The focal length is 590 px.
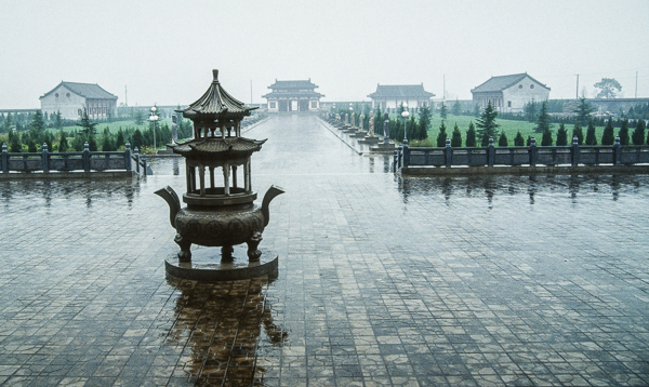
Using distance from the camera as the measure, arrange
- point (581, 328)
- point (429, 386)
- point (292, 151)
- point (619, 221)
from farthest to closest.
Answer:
point (292, 151)
point (619, 221)
point (581, 328)
point (429, 386)

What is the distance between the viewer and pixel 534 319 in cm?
632

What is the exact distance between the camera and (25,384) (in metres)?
4.93

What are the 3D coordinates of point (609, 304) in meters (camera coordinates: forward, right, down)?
(6.77, 3.26, 1.27)

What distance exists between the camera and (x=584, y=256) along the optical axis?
29.0 ft

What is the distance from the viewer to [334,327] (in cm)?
614

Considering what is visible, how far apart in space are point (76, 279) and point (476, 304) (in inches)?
204

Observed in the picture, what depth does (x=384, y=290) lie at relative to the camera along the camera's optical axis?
24.1 ft

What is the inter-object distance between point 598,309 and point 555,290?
74 centimetres

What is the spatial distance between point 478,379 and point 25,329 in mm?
4570

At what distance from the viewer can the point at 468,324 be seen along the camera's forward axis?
243 inches

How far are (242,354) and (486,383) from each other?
7.16 feet

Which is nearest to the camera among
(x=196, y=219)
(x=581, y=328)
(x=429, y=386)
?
(x=429, y=386)

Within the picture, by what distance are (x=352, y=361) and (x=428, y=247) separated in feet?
14.7

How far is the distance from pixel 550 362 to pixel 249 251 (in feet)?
14.1

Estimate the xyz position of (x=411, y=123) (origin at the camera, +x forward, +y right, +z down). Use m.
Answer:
(34.00, 5.00, -4.01)

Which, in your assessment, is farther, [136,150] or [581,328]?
[136,150]

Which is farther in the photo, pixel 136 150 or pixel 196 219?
pixel 136 150

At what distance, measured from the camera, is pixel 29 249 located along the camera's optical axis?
9578mm

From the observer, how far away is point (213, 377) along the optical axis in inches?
197

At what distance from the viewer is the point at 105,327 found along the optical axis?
20.3 feet

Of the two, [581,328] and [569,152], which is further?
[569,152]

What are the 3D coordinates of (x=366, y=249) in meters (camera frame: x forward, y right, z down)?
(9.43, 0.66, 0.89)
